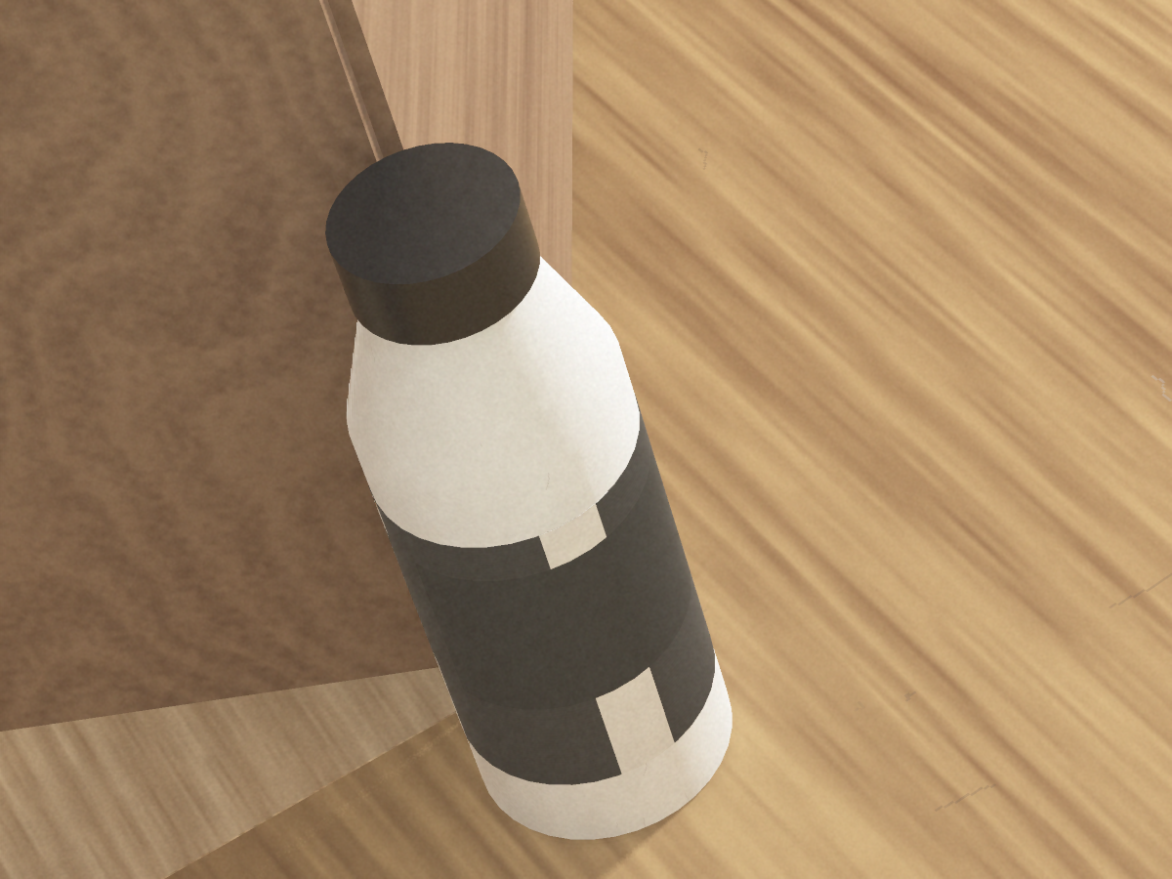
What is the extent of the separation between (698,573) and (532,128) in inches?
3.75

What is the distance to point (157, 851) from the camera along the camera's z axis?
70.4cm

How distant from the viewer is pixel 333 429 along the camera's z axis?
67.5 centimetres

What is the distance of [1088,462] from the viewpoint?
0.718 m

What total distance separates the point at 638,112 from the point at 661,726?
176 millimetres

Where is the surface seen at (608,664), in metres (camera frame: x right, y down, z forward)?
(0.004, 0.036, 0.655)

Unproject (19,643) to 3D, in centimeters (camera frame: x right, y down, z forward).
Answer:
(-9.9, 3.5, 71.4)

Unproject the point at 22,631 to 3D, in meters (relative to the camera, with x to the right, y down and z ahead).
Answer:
(-0.098, 0.033, 0.712)

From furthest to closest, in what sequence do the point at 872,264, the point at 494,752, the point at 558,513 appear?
the point at 872,264 > the point at 494,752 > the point at 558,513

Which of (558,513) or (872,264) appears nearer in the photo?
(558,513)

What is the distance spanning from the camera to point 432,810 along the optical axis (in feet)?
2.287

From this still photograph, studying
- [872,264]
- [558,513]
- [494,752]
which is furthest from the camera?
[872,264]

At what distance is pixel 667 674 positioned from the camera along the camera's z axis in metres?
0.666

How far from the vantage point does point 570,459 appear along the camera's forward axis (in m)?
0.624

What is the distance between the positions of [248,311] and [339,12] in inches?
2.41

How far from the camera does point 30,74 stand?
0.619 m

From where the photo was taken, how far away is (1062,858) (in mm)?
661

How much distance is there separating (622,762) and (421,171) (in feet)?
0.368

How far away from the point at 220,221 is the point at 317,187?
17 mm

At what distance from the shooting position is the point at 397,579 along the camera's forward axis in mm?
702

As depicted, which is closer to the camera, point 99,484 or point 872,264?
point 99,484

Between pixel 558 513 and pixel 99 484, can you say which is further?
pixel 99 484

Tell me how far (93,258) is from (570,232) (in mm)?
158
